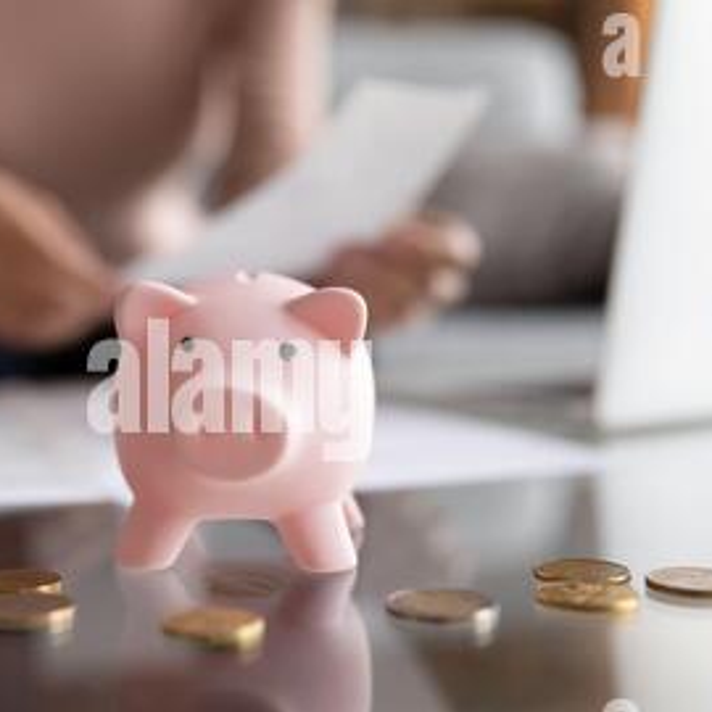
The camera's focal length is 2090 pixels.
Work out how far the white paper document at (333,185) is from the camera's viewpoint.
It's about 127.9 cm away.
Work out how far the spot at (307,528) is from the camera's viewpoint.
It's about 91.8 cm away.
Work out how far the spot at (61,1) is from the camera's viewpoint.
It's about 180.5 cm away.
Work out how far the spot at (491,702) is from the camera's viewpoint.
It's about 77.3 cm away.
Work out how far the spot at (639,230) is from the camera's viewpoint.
It's about 120.3 cm away.
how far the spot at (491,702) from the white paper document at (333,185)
Roughly 56.4 cm in a straight line.
